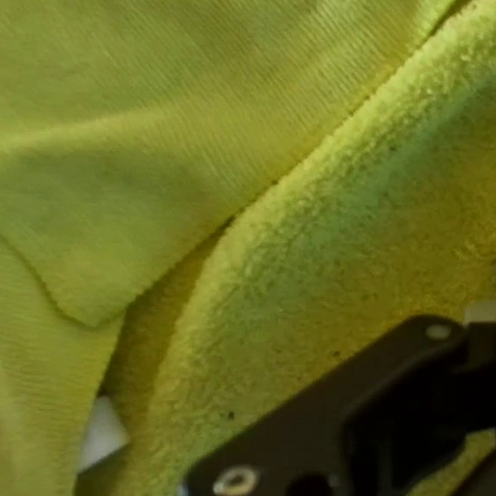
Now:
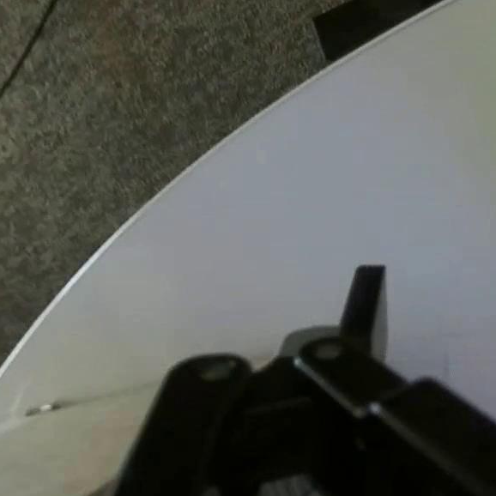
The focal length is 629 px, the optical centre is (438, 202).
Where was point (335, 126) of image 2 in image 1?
out of view
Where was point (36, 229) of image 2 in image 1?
out of view
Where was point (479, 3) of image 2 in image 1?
out of view
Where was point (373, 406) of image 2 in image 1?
on the gripper
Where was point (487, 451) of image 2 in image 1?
on the gripper
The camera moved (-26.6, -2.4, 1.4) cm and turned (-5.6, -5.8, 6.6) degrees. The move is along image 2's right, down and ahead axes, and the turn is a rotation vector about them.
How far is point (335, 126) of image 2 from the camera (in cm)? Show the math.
Same point in image 1: out of view, so can't triangulate
Depth by eye ≈ 26.3 cm
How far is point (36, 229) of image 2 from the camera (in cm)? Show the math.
Same point in image 1: out of view, so can't triangulate
Depth by eye ≈ 132.6 cm
